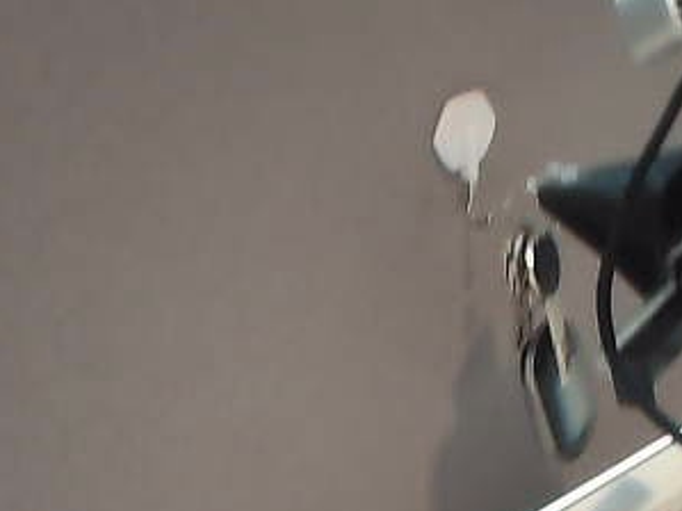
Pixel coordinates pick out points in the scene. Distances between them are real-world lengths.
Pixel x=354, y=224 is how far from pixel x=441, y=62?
Somewhere around 6.8 centimetres.

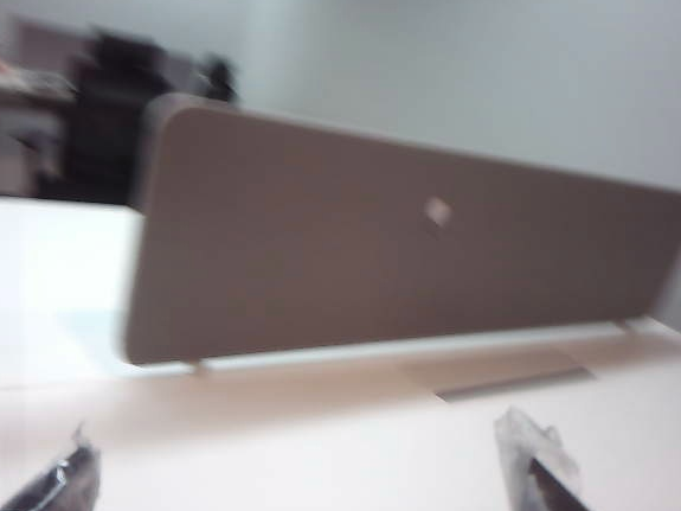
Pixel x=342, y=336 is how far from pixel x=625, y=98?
Somewhere around 121.2 centimetres.

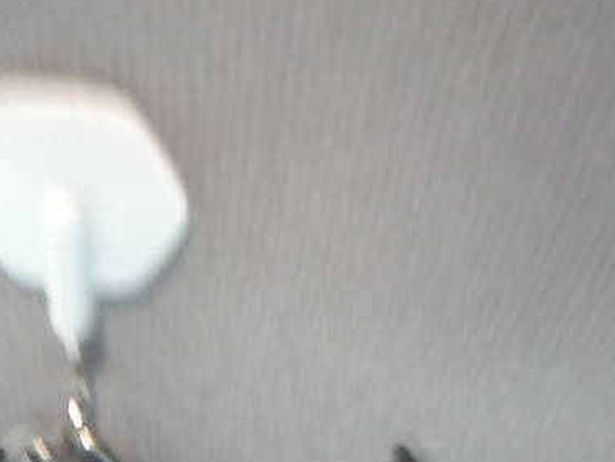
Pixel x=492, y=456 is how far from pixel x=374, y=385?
Somewhere around 2.7 centimetres.

